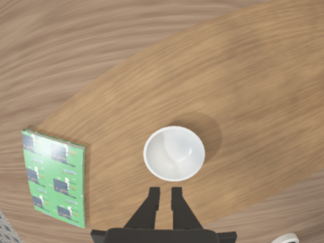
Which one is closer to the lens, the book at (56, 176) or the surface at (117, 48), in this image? The surface at (117, 48).
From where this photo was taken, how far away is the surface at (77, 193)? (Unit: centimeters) 30.3 centimeters.
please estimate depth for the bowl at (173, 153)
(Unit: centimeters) 27.5 centimeters.
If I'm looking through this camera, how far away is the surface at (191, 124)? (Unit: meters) 0.265 meters.
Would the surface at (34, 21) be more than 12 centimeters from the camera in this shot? Yes.
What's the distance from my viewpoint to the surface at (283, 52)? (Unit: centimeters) 22.1 centimeters.
